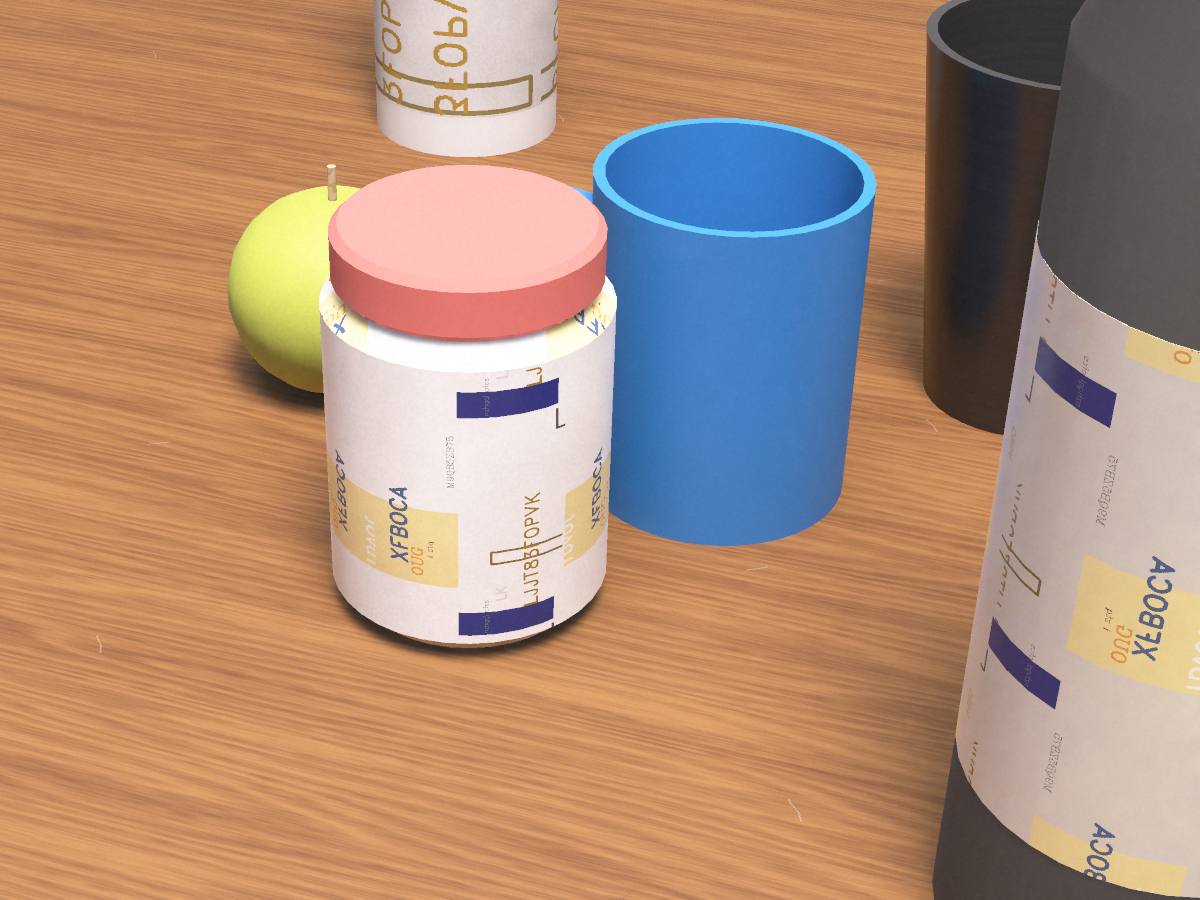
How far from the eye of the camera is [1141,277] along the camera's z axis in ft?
1.020

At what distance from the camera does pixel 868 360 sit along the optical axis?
608mm

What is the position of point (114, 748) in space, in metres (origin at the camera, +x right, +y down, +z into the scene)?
(-0.109, 0.067, 0.449)

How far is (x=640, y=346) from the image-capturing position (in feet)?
1.643

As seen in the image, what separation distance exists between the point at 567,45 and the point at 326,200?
11.21 inches

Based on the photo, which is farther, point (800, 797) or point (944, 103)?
point (944, 103)

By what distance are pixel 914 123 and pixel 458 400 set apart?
374 mm

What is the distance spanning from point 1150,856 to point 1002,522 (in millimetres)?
65

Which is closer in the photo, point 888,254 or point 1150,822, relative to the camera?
point 1150,822

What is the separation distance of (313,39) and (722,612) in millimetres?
408

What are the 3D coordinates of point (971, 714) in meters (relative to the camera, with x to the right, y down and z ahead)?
(0.071, 0.051, 0.385)

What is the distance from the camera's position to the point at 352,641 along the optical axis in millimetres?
485

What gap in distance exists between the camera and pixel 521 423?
0.446 metres

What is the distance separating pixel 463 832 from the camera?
1.411 feet

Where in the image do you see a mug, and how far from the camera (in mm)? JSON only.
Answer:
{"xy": [732, 324], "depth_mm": 488}

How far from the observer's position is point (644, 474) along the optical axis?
51.9 cm

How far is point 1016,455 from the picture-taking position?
352 mm

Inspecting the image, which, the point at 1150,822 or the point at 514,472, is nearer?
the point at 1150,822
